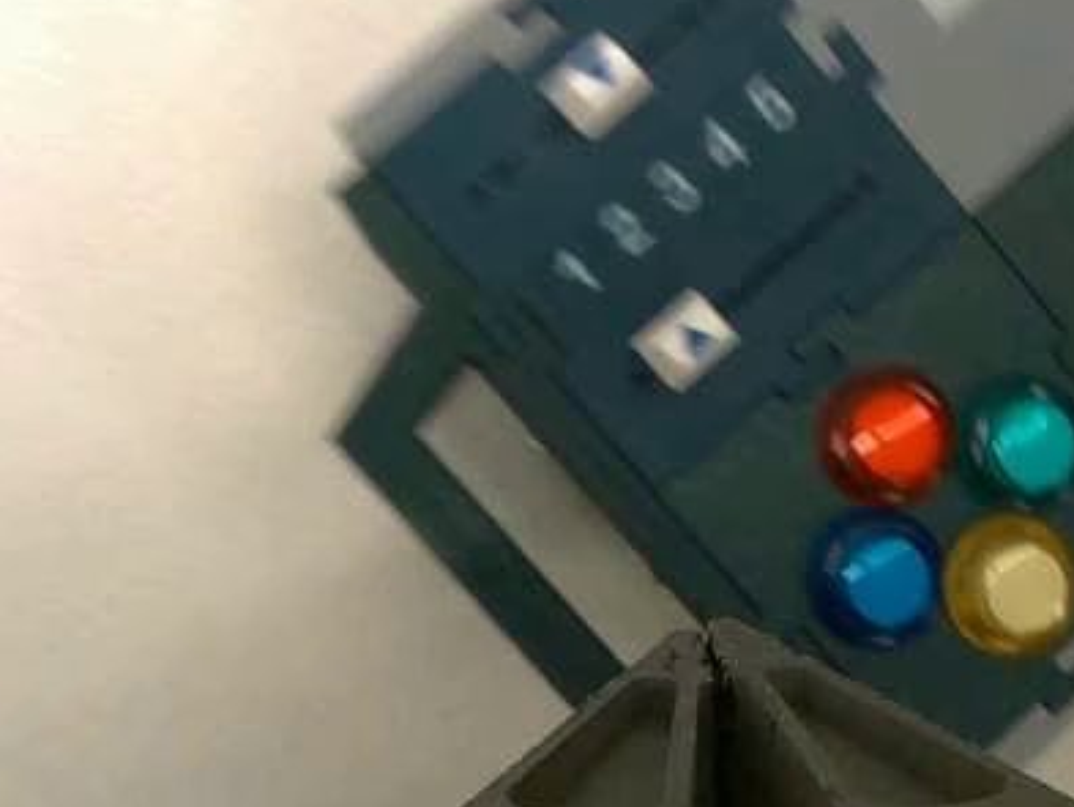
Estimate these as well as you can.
I want to know how far the small round glossy blue button located at (867, 578) is from the camera. A rough figure will do. Don't use digits. two hundred seventy-one millimetres
Not the length, the width: how wide is the small round glossy blue button located at (867, 578)? A rough figure will do. Don't use digits. twenty-nine millimetres
What distance separates the yellow round button located at (1012, 578) from the camera? A rough figure will do. Don't use digits. two hundred seventy-seven millimetres
